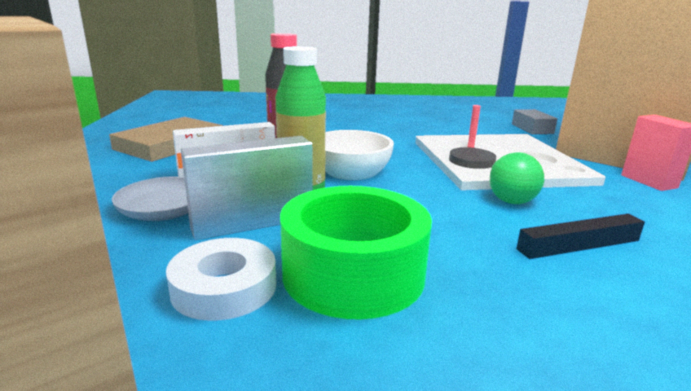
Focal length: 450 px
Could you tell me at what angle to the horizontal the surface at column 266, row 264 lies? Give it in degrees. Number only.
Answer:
0
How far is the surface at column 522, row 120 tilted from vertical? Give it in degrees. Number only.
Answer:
0
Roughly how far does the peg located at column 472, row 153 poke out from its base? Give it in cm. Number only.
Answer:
0.9
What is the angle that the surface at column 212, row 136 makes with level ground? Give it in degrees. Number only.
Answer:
90
